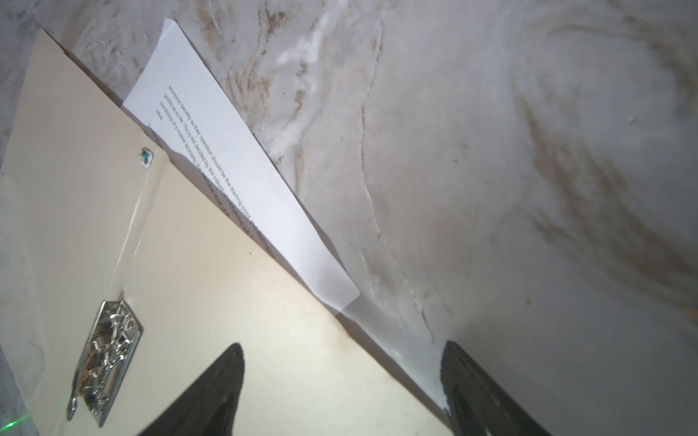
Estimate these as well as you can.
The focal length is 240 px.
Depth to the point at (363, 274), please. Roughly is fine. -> Maybe 11 cm.
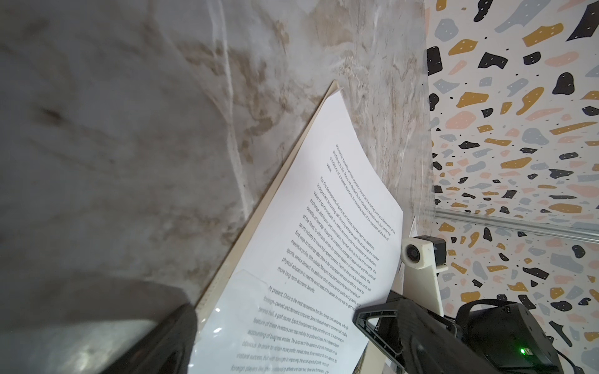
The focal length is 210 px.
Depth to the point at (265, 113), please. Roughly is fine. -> Maybe 12 cm.
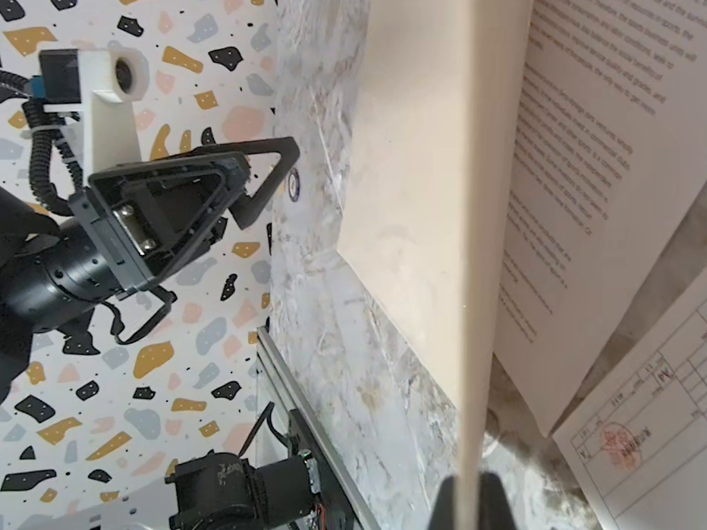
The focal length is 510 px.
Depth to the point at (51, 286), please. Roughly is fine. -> Maybe 39 cm.
